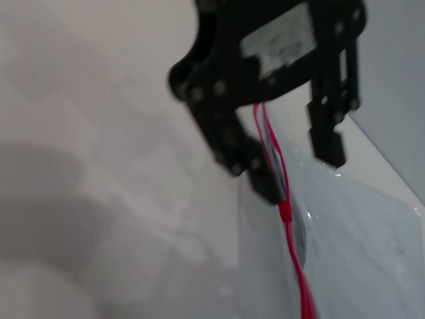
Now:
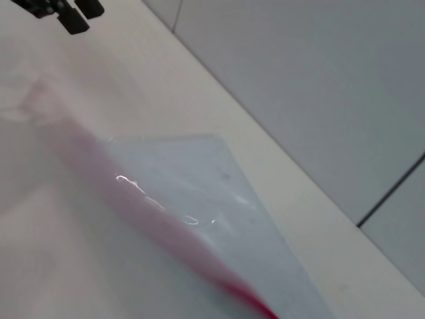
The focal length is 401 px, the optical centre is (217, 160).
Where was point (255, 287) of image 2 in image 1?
out of view
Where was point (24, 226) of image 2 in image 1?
[154, 240]
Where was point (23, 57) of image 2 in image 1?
[152, 61]
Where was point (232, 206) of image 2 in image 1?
[355, 244]
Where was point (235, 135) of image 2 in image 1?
[355, 161]
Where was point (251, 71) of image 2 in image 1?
[381, 94]
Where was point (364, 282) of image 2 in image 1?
out of view
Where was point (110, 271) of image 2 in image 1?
[234, 301]
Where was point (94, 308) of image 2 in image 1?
out of view
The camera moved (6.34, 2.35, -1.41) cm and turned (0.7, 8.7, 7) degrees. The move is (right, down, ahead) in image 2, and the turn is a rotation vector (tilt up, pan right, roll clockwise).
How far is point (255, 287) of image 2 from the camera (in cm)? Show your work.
Same point in image 1: out of view, so can't triangulate
Estimated depth ≈ 34.9 cm
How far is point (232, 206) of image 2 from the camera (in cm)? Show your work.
Same point in image 1: (355, 244)
Lens distortion: small
Without the rotation = (355, 244) rotated by (-0.7, -8.7, -7) degrees = (299, 232)
Parallax in x = 299 - 232 = 67 px
Pixels from centre = 299 - 217 = 82 px
Depth = (focal length × move right - pixels from centre × move ahead) / parallax = (401 × 6.34 - 82 × (-1.41)) / 67 = (2542.34 - (-115.62)) / 67 = 2657.96 / 67 = 39.7 cm
